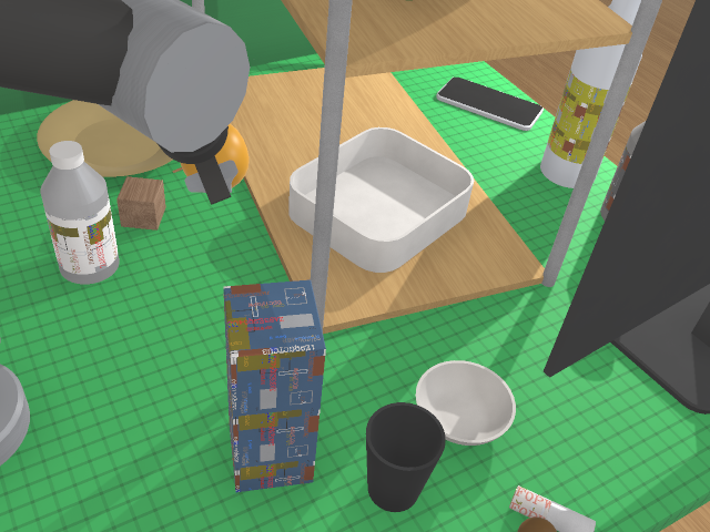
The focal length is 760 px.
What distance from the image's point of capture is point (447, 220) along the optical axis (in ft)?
2.965

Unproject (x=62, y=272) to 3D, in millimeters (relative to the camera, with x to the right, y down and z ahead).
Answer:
(-313, 7, 819)

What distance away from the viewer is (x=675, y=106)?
0.482m

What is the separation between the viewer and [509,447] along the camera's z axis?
718 mm

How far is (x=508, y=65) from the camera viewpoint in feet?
8.310

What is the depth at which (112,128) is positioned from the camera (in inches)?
40.36

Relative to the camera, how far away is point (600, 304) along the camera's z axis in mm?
621

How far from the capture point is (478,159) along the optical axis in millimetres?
1055

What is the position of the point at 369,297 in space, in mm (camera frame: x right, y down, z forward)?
(16, 34, 829)

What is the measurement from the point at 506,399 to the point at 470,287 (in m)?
0.162

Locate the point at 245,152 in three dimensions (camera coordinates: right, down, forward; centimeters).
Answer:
(-10.7, -11.1, 74.6)

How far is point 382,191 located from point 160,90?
518mm

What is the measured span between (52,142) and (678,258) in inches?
29.52

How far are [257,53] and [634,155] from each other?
2.687ft

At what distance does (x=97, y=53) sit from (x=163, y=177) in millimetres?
516

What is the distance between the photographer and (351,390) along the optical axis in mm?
749

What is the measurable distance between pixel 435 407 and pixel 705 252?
28.6cm

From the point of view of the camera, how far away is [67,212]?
0.751 m
